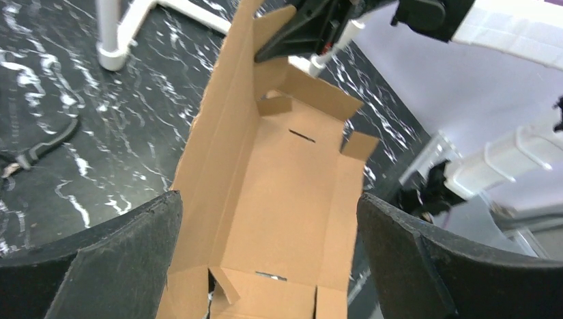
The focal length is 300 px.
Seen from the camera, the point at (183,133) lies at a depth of 50.8 cm.
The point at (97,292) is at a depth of 7.6 cm.
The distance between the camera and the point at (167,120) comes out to 50.2 cm.
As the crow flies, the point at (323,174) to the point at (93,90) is 42.1 cm.
